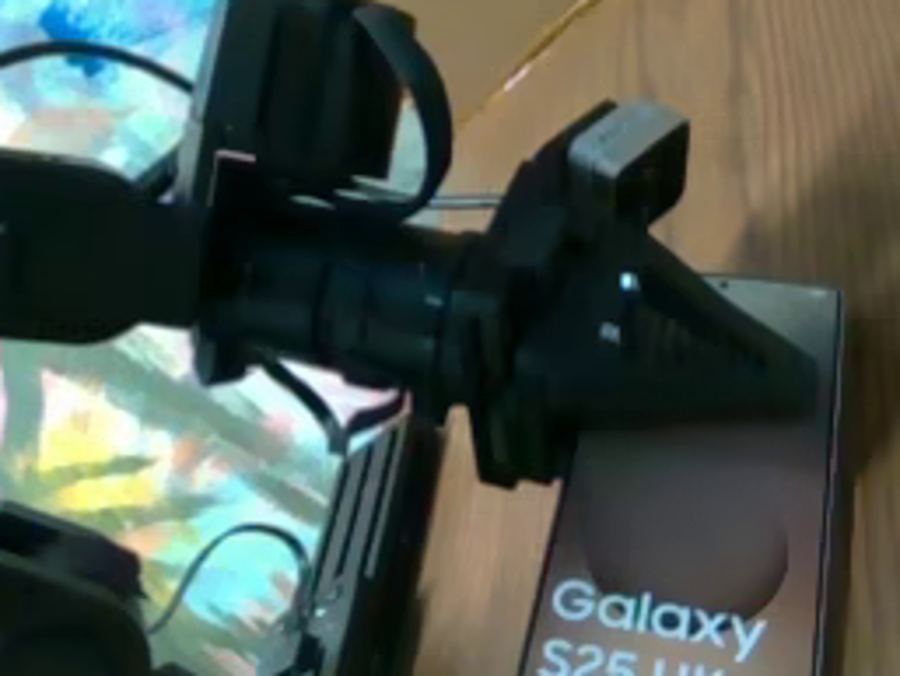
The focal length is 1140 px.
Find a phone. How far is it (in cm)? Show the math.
Location: (684, 607)
Opposite edges: (565, 478), (843, 534)
Size in the image = sqrt((843 - 565)**2 + (534 - 478)**2) = 284 px
Real size ~ 7.9 cm
Distance = focal length * real size / size in the image = 1140 * 7.9 / 284 = 31.7 cm
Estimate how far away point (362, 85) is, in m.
0.376
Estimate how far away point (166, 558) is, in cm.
134.4
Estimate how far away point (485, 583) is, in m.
0.467
